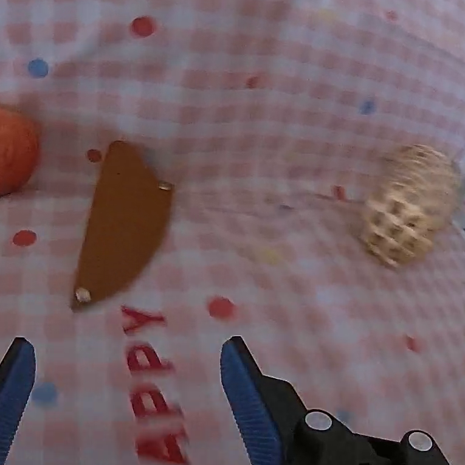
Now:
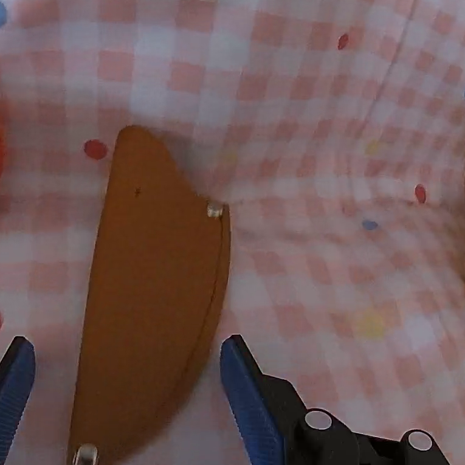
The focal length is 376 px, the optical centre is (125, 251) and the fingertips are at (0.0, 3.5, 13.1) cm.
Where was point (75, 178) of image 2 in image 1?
[80, 174]
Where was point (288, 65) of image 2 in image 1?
[212, 100]
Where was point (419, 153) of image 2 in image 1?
[332, 160]
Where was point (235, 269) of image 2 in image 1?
[181, 238]
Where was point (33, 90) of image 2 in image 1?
[59, 116]
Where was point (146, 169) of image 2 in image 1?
[124, 169]
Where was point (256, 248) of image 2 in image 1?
[198, 225]
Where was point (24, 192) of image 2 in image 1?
[48, 182]
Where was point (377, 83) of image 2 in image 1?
[281, 108]
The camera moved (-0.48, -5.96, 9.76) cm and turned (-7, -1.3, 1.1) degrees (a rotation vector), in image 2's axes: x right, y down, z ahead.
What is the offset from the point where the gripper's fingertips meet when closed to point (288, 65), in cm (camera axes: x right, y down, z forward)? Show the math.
In image 1: (212, 100)
Lens distortion: too large to triangulate
Depth ≈ 14.0 cm
Right of the camera ≈ 7.2 cm
Down from the camera ≈ -8.2 cm
Offset = (right, down, depth) - fingertips = (7.2, -8.2, 14.0) - (0.0, 3.5, 13.1) = (7.2, -11.7, 0.9) cm
Is that point where the fingertips would close? no
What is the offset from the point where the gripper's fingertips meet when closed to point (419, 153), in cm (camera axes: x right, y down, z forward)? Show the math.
In image 1: (332, 160)
Lens distortion: too large to triangulate
Depth ≈ 19.7 cm
Right of the camera ≈ 20.7 cm
Down from the camera ≈ -6.9 cm
Offset = (right, down, depth) - fingertips = (20.7, -6.9, 19.7) - (0.0, 3.5, 13.1) = (20.7, -10.4, 6.6) cm
Is that point where the fingertips would close? no
